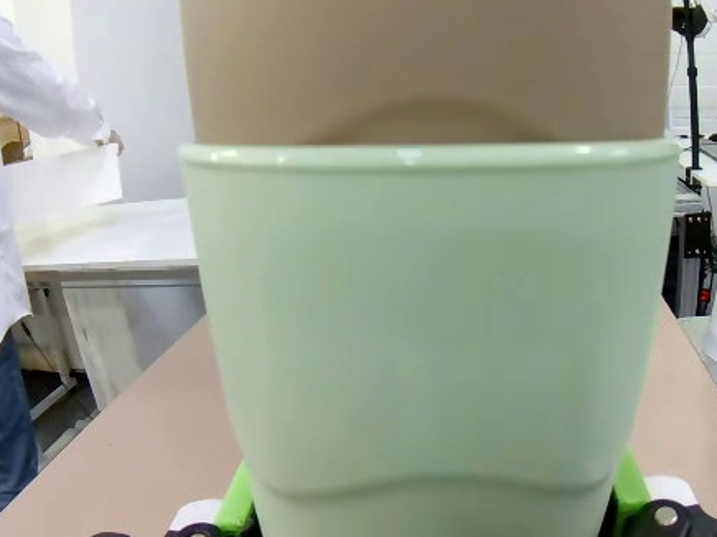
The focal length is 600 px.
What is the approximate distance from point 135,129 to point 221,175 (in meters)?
2.28

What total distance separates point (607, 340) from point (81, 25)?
7.003 feet

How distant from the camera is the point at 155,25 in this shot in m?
2.21

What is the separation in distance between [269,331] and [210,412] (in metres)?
0.52

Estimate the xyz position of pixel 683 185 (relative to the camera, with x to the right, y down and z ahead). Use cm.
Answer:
(112.6, -28.6, 185.7)

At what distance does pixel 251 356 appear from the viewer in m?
0.08

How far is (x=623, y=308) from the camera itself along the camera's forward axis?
0.07 m

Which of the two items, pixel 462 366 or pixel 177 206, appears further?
pixel 177 206

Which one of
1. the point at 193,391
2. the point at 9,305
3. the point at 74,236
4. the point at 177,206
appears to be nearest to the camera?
the point at 193,391

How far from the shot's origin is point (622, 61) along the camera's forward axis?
0.06 meters

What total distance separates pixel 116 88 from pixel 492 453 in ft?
7.30

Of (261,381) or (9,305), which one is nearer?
(261,381)

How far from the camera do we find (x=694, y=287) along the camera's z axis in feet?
6.00

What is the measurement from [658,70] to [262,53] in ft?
0.16

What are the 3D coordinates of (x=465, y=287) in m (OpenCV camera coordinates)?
(0.011, 0.002, 0.063)

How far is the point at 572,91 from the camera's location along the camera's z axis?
0.197 ft

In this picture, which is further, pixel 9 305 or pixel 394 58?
pixel 9 305

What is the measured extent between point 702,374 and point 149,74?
2225 mm

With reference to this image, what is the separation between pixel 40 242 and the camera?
138.4 cm

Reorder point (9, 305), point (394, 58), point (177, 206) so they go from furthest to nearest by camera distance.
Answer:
point (177, 206), point (9, 305), point (394, 58)

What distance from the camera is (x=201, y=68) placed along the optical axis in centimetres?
7.2

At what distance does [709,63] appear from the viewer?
2.80m

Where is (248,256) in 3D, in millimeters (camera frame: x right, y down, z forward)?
(-13, -1, 70)
